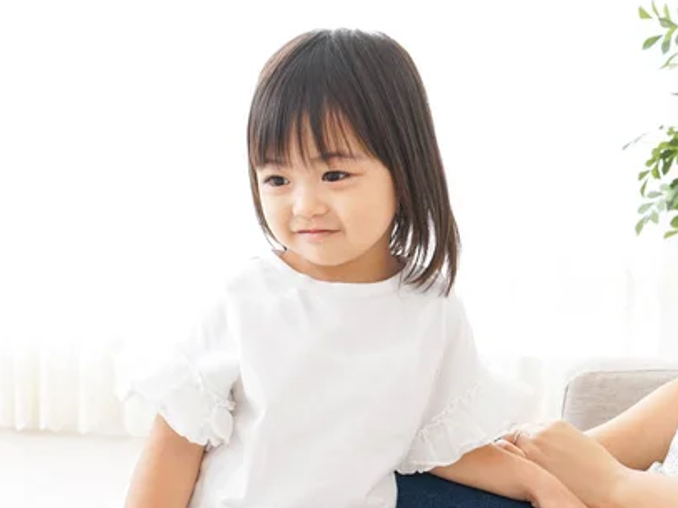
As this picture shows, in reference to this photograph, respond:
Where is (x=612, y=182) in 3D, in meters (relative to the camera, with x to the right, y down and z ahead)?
(0.69, -0.18, 3.04)

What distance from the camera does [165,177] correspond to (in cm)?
312

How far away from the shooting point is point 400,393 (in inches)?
50.9

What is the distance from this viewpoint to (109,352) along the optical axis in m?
3.18

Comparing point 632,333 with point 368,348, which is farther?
point 632,333

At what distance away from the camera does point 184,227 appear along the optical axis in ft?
10.3

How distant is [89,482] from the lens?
290cm

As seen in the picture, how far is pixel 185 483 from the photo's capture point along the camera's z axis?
1267 millimetres

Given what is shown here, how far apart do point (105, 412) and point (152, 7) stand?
109 cm

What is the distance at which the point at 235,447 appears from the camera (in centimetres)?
127

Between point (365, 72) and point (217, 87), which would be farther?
point (217, 87)

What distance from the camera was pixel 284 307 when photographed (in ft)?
4.19

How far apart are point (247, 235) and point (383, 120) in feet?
6.18

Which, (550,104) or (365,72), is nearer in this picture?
(365,72)

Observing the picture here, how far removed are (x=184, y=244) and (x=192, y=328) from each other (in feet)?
6.17

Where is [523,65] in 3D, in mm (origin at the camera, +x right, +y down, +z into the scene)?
(466, -474, 3005)

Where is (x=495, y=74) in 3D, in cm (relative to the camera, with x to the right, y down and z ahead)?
(40, -45, 301)

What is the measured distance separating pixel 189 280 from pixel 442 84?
84 cm

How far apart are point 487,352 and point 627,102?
28.7 inches

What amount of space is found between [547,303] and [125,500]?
2025mm

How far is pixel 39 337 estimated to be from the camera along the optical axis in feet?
10.5
